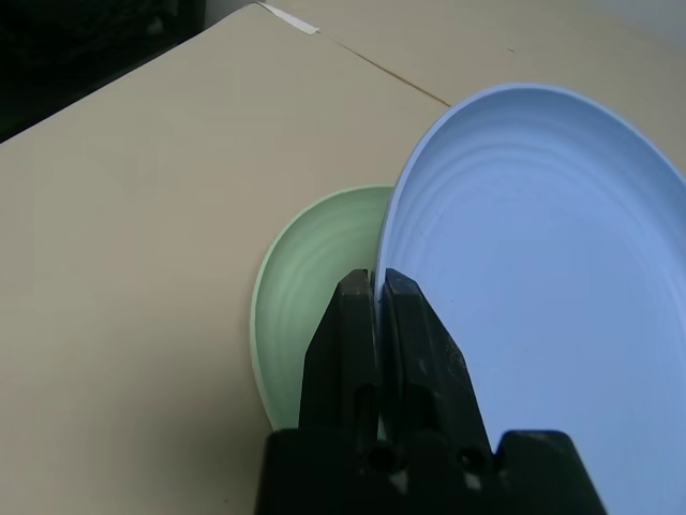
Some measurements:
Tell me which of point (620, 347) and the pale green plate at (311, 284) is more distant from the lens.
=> The pale green plate at (311, 284)
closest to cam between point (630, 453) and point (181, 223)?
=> Point (630, 453)
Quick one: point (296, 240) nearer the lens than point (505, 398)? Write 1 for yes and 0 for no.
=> 0
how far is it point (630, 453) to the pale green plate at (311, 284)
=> ~15.3 centimetres
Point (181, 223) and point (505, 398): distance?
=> ~18.0 centimetres
